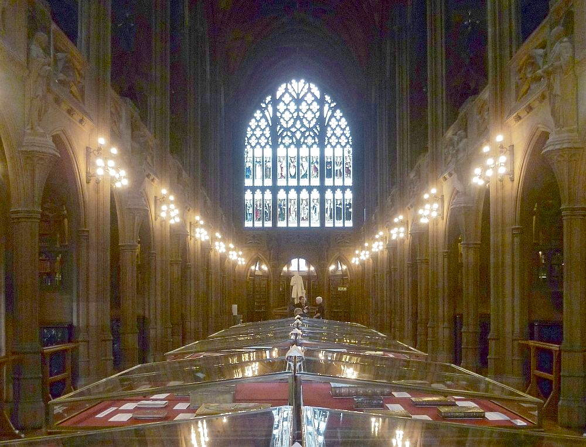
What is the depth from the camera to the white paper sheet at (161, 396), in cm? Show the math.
Edges: (150, 397), (169, 395)
Physical span across the view ~ 15.8 cm
Span in the image = sqrt((169 - 150)**2 + (397 - 395)**2) = 19 px
Focal length ~ 640 px
Distance from the camera = focal length * physical span / span in the image = 640 * 15.8 / 19 = 532.2 cm
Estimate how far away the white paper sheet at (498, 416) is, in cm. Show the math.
Edges: (486, 417), (509, 417)
Physical span across the view ~ 17.2 cm
Span in the image = 509 - 486 = 23 px
Distance from the camera = focal length * physical span / span in the image = 640 * 17.2 / 23 = 478.6 cm
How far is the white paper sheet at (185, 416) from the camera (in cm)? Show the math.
Edges: (174, 418), (194, 416)
Physical span across the view ~ 14.9 cm
Span in the image = sqrt((194 - 174)**2 + (418 - 416)**2) = 20 px
Distance from the camera = focal length * physical span / span in the image = 640 * 14.9 / 20 = 476.8 cm
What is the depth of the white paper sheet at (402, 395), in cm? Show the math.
Edges: (393, 394), (409, 394)
Physical span across the view ~ 13.5 cm
Span in the image = 409 - 393 = 16 px
Distance from the camera = focal length * physical span / span in the image = 640 * 13.5 / 16 = 540.0 cm
